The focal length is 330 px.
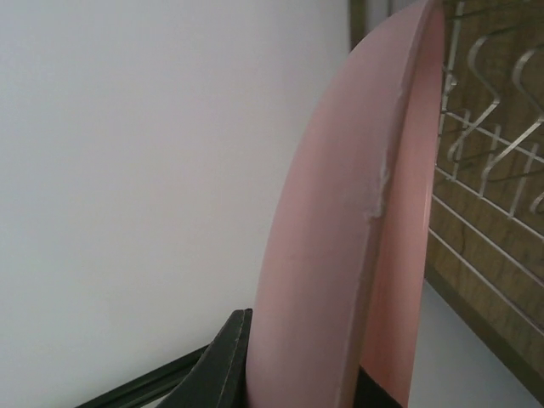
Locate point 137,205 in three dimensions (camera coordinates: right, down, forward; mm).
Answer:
(-119, -1, 287)

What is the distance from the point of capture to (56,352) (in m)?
0.354

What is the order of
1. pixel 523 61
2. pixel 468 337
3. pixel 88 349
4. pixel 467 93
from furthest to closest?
1. pixel 468 337
2. pixel 88 349
3. pixel 467 93
4. pixel 523 61

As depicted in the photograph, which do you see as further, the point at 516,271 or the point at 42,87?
the point at 516,271

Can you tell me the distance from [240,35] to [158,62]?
0.061 m

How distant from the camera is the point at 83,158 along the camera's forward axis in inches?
9.60

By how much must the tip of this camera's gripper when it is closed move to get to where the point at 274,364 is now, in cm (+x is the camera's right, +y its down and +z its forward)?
(-0.1, -0.7, -3.8)

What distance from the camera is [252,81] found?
26.3 cm

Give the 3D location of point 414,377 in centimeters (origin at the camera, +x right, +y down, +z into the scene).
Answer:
(18.2, 22.4, 43.1)

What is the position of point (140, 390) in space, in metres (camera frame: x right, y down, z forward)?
(-0.183, 0.249, 0.447)

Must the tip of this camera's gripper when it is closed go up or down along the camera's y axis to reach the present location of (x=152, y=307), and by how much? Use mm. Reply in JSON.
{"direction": "down", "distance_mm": 78}

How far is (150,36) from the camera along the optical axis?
21.5 cm

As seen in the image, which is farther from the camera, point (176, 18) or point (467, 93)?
point (467, 93)

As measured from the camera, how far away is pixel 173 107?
25.0 centimetres

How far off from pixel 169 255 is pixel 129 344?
0.488 feet

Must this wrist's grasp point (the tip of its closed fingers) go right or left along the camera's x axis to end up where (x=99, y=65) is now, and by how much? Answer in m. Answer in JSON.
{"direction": "left", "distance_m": 0.115}

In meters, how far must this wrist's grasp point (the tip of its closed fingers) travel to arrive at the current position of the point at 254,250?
0.294

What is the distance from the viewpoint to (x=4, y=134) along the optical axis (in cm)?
21.4

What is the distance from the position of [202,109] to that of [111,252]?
0.519 ft

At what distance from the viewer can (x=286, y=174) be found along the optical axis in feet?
1.104

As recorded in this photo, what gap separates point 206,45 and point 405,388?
0.251m

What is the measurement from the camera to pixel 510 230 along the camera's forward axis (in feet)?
1.013

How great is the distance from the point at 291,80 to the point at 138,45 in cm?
11.9

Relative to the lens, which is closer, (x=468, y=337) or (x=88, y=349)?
(x=88, y=349)

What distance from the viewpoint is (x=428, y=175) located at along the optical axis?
0.184 m

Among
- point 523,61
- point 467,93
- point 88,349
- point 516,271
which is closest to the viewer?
point 523,61

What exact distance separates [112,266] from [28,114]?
155 millimetres
